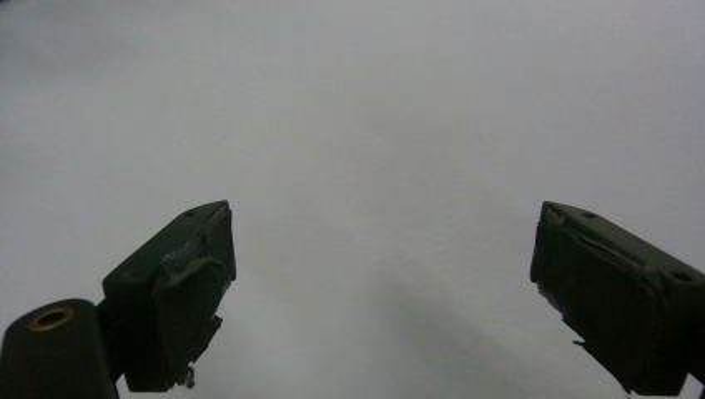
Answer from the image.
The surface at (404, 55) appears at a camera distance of 22.9 centimeters.
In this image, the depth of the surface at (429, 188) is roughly 17.7 centimeters.
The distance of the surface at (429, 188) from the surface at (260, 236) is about 8.6 centimeters.
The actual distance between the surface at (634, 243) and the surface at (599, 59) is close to 19.3 centimeters.
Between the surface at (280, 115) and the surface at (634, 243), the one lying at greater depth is the surface at (280, 115).
